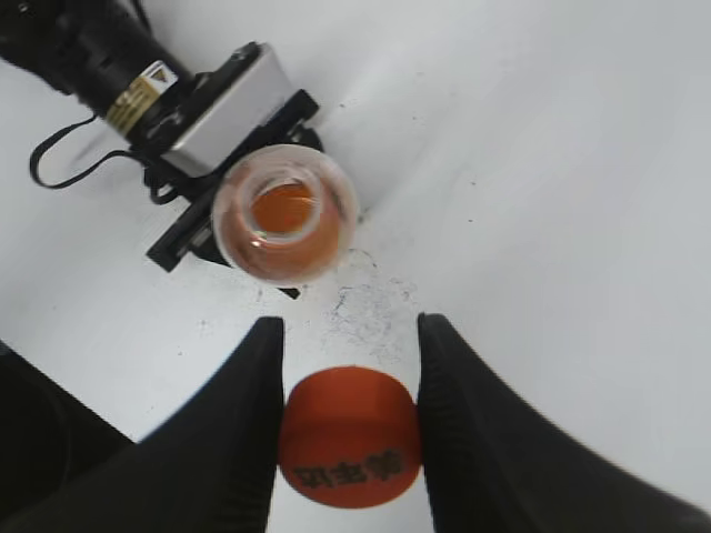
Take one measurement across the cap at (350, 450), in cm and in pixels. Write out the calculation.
Real size ≈ 3.0 cm
Edges: (350, 365), (350, 509)
Size in the image = 509 − 365 = 144 px
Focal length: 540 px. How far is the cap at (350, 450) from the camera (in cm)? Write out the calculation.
Distance = focal length × real size ÷ size in the image = 540 × 3.0 ÷ 144 = 11.2 cm
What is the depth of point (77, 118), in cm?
39.5
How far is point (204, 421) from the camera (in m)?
0.079
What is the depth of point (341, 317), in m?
0.405
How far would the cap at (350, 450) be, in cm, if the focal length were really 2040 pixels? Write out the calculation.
Distance = focal length × real size ÷ size in the image = 2040 × 3.0 ÷ 144 = 42.5 cm
